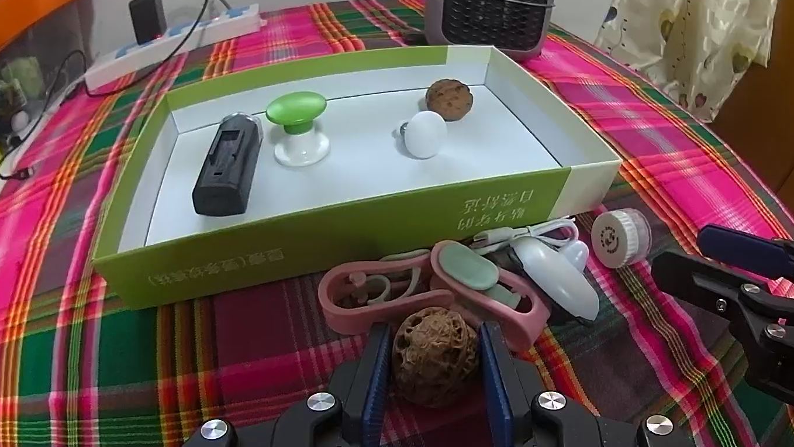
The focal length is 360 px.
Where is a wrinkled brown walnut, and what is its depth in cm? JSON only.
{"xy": [433, 355], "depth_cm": 10.0}
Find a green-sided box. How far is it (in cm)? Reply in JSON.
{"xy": [341, 241], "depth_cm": 13.0}
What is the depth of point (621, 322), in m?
0.14
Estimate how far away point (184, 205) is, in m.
0.16
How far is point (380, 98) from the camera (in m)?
0.23
